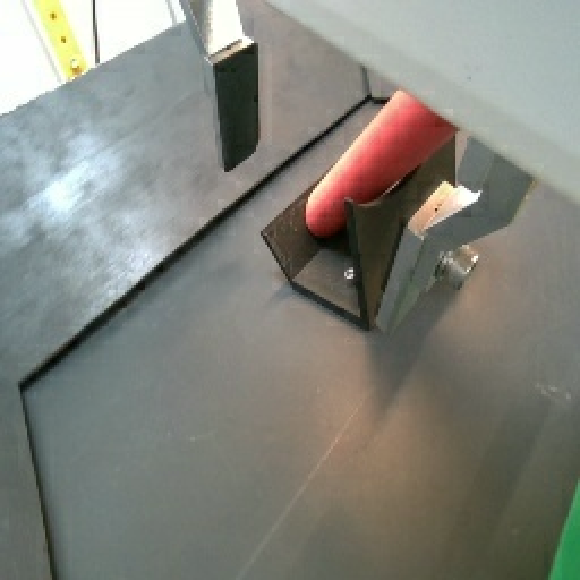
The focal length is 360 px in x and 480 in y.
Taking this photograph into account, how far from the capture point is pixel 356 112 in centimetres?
50.9

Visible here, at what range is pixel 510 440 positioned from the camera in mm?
172

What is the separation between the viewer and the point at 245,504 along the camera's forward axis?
19.1 centimetres

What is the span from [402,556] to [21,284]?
0.36 metres

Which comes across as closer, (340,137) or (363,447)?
(363,447)

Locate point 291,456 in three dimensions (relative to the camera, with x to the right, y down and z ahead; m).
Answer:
(0.004, 0.070, 0.201)

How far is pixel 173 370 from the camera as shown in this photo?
0.28 m

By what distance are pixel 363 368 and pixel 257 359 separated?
0.254 ft

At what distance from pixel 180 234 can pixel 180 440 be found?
0.664 ft

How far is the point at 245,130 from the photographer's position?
168 millimetres

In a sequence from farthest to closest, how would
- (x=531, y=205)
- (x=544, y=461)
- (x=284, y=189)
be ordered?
(x=284, y=189) > (x=531, y=205) > (x=544, y=461)

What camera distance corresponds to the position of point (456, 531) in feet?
0.51

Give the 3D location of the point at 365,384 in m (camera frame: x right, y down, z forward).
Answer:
(0.050, 0.042, 0.217)

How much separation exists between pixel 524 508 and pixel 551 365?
6.8 cm

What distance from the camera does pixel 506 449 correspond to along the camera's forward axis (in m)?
0.17

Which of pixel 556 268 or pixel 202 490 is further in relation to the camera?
pixel 556 268

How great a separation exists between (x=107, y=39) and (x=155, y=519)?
1.657ft

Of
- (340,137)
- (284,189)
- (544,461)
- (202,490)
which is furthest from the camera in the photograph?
(340,137)

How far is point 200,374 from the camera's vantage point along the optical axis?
265 mm

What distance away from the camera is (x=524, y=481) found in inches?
6.28

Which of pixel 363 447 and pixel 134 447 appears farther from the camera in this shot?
pixel 134 447

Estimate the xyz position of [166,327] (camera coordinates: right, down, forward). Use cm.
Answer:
(-10.4, 2.3, 31.5)

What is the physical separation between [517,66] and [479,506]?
0.15 m
